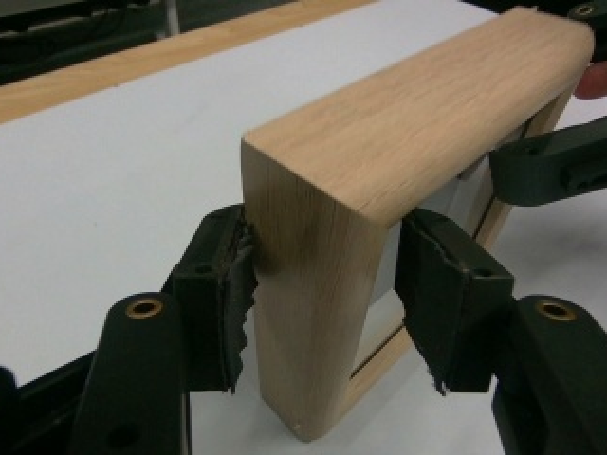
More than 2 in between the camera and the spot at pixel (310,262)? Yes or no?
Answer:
Yes.
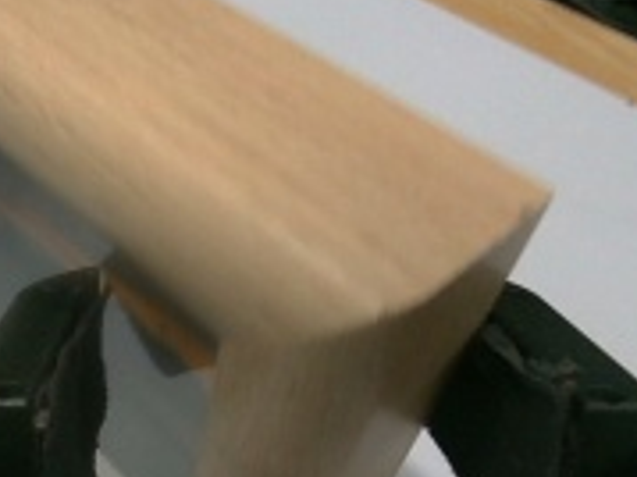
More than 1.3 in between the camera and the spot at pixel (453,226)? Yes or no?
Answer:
Yes.
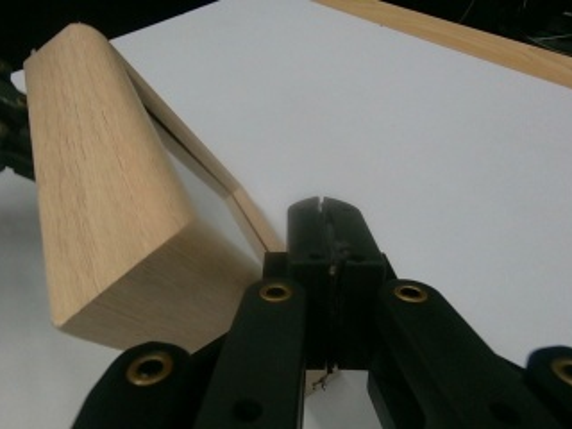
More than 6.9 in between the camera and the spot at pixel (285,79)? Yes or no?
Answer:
Yes.
